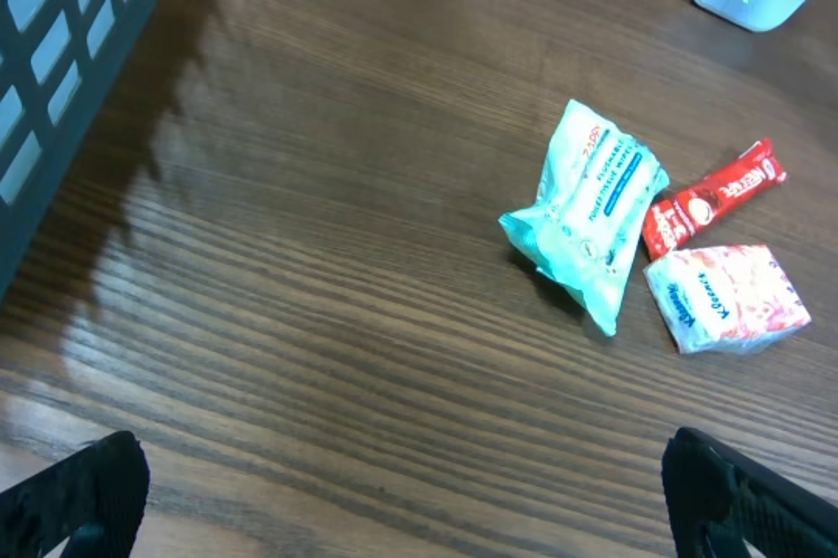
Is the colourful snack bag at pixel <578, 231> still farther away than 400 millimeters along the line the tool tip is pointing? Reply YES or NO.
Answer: NO
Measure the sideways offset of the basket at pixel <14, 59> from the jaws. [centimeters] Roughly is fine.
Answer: 12 centimeters to the left
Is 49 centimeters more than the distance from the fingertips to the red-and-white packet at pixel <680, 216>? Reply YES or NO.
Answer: YES
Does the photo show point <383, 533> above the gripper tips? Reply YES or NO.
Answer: NO
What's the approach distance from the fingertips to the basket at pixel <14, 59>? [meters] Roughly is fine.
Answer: Around 0.10 meters
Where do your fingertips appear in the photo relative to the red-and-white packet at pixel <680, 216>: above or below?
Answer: Below
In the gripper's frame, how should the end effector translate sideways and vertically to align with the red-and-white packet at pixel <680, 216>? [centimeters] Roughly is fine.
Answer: 17 centimeters to the right and 3 centimeters down
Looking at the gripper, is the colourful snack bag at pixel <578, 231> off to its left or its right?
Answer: Right
